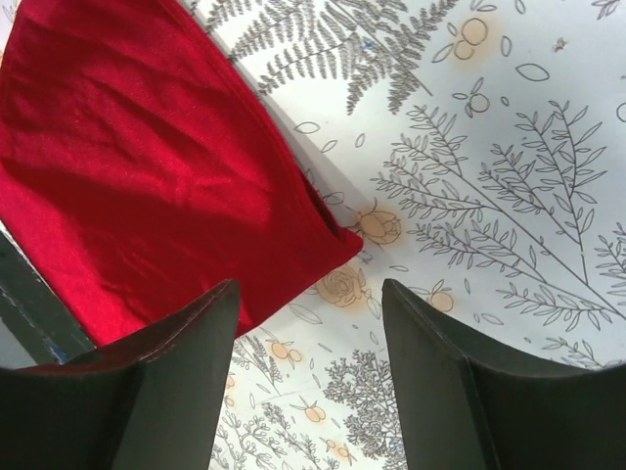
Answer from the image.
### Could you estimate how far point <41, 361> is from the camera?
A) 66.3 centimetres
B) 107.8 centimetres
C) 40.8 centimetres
C) 40.8 centimetres

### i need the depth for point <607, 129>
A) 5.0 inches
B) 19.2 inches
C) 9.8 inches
A) 5.0 inches

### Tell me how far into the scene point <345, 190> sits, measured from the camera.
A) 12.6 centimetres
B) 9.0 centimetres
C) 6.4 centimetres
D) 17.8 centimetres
D) 17.8 centimetres

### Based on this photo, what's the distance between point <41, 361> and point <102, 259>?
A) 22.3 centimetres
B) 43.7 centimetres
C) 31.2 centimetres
A) 22.3 centimetres

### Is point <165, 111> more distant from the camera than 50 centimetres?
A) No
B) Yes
A) No

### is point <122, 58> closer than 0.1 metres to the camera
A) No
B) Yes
A) No

